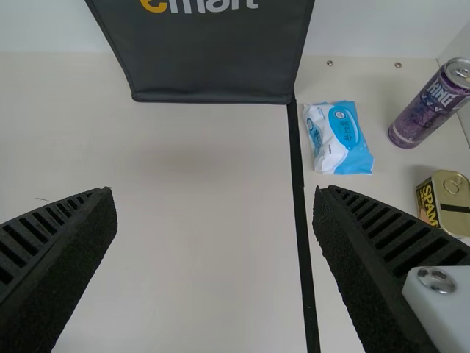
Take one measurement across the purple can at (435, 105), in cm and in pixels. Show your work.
Real size ≈ 5.3 cm
Endpoints: (421, 92), (449, 117)
Size in the image = √((449 - 421)² + (117 - 92)²) = 38 px
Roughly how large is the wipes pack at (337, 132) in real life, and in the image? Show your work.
Real size ≈ 11.7 cm
Endpoints: (331, 103), (346, 173)
Size in the image = √((346 - 331)² + (173 - 103)²) = 72 px
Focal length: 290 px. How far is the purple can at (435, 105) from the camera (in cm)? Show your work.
Distance from the camera = focal length · real size / size in the image = 290 · 5.3 / 38 = 40.4 cm
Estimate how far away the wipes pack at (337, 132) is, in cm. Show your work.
Distance from the camera = focal length · real size / size in the image = 290 · 11.7 / 72 = 47.1 cm
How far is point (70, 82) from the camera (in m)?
0.55
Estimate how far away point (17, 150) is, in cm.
49.0
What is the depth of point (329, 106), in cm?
47.5
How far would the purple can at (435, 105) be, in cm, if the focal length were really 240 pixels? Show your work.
Distance from the camera = focal length · real size / size in the image = 240 · 5.3 / 38 = 33.5 cm
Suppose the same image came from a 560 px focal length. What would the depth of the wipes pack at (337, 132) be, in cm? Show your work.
Distance from the camera = focal length · real size / size in the image = 560 · 11.7 / 72 = 91.0 cm
